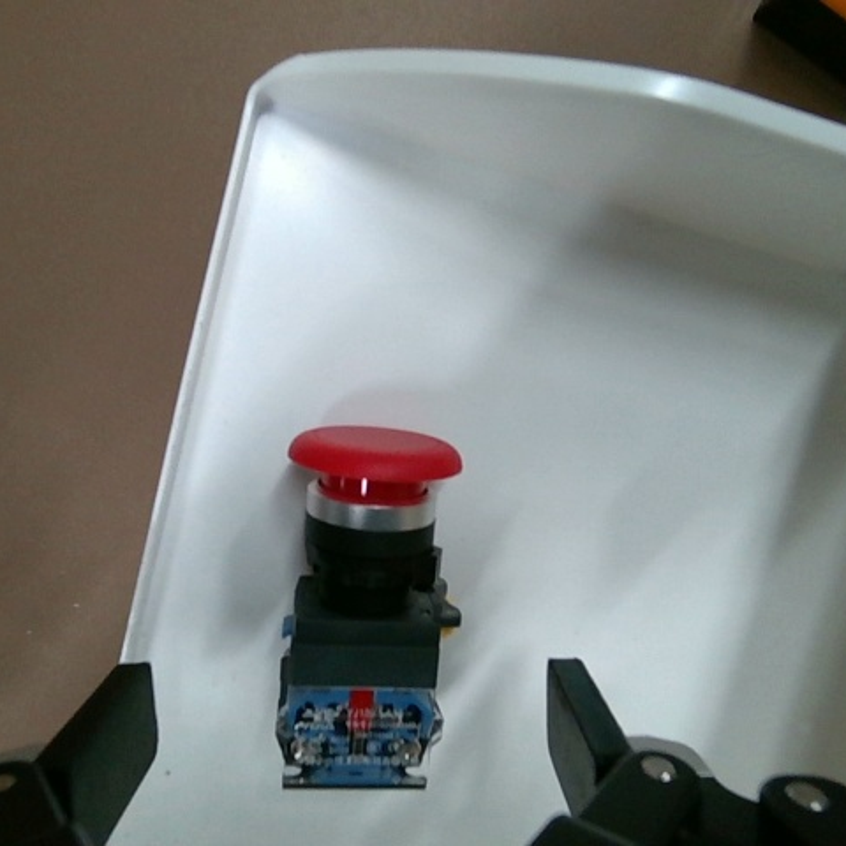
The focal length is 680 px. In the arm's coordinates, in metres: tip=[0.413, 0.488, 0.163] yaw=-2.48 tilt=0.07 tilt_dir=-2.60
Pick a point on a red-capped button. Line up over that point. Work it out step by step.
Red-capped button: pixel (369, 601)
Spot straight below the gripper: (350, 674)
Error right in the picture ≈ 0.004 m
Error up in the picture ≈ 0.023 m
Picture right, in the arm's axes = (cos(yaw), sin(yaw)) = (cos(-2.48), sin(-2.48)) = (-0.789, -0.614)
Picture up, in the arm's axes = (-sin(yaw), cos(yaw)) = (0.614, -0.789)
Move = error right × picture right + error up × picture up = 0.004 × (-0.789, -0.614) + 0.023 × (0.614, -0.789) = (0.011, -0.021) m
New position = tip + move = (0.413, 0.488) + (0.011, -0.021) = (0.424, 0.467) m
Distance to move = √(0.011² + (-0.021)²) = 0.024 m
Lined up to begin with (within 0.02 m)? 0.024 ≥ 0.02, so no
